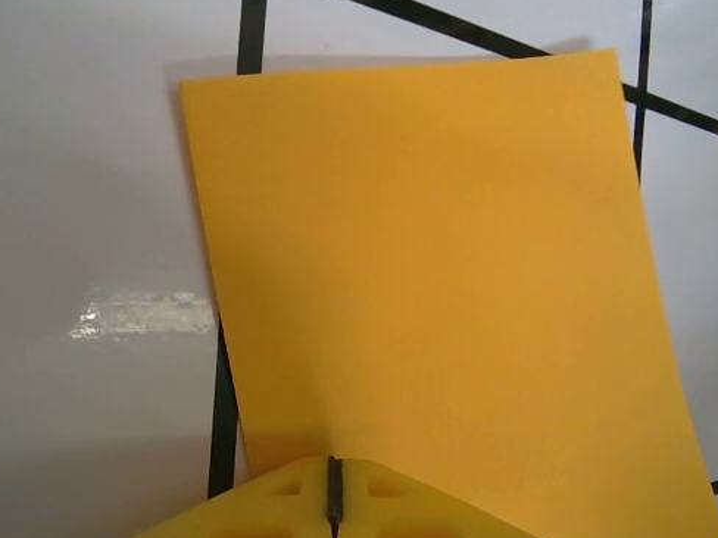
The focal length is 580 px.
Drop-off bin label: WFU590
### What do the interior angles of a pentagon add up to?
The interior angles of a pentagon add up to 540 degrees.

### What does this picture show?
A plain orange-yellow sheet lies flat on a shiny pale surface with dark lines, with part of a yellow gripper at the bottom edge.

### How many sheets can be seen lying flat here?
Just one

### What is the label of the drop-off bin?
WFU590

### What depth would a depth sensor at the camera report for the sheet at pixel (433, 259)? Use cm.
Looks like 10.5 centimetres.

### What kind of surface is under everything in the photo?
It is a glossy, whitish surface crossed by dark lines, like a tiled one.

